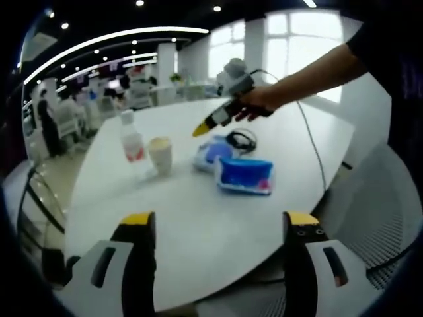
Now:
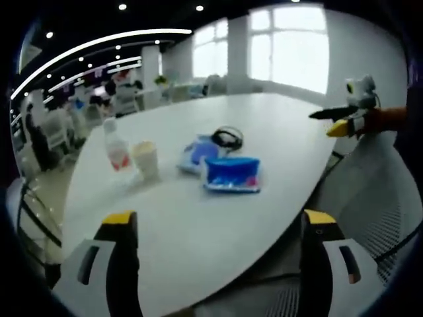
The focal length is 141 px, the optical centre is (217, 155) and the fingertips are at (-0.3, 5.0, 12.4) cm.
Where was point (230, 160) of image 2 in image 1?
[244, 161]
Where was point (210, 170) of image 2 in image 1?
[224, 170]
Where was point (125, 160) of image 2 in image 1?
[140, 153]
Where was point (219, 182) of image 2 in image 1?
[232, 182]
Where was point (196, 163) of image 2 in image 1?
[210, 162]
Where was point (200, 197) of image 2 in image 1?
[213, 196]
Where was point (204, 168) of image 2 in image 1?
[218, 167]
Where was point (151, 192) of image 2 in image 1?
[165, 187]
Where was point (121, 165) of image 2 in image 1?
[135, 157]
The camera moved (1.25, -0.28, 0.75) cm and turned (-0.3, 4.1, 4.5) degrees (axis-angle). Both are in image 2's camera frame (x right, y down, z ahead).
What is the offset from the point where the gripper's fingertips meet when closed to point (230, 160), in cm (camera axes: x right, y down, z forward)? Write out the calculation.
Match in image 1: (244, 161)
Lens distortion: small
Corrected for the turn = (244, 161) rotated by (0.3, -4.1, -4.5) degrees = (234, 158)
Disparity in x = 234 - 230 = 4 px, too small to triangulate
Depth ~ 32.9 cm
Right of the camera = (x - centre x) * depth / focal length = (230 - 217) * 32.9 / 141 = 3.0 cm
Down from the camera = (y - centre y) * depth / focal length = (160 - 155) * 32.9 / 141 = 1.2 cm
Offset = (right, down, depth) - fingertips = (3.0, 1.2, 32.9) - (-0.3, 5.0, 12.4) = (3.3, -3.8, 20.5) cm
Between the fingers? no
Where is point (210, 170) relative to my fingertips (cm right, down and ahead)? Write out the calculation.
Match in image 1: (224, 170)
Lens distortion: small
Corrected for the turn = (224, 170) rotated by (0.3, -4.1, -4.5) degrees = (215, 169)
Disparity in x = 215 - 210 = 5 px, too small to triangulate
Depth ~ 31.0 cm
Right of the camera = (x - centre x) * depth / focal length = (210 - 217) * 31.0 / 141 = -1.5 cm
Down from the camera = (y - centre y) * depth / focal length = (170 - 155) * 31.0 / 141 = 3.3 cm
Offset = (right, down, depth) - fingertips = (-1.5, 3.3, 31.0) - (-0.3, 5.0, 12.4) = (-1.2, -1.7, 18.6) cm
Between the fingers? no
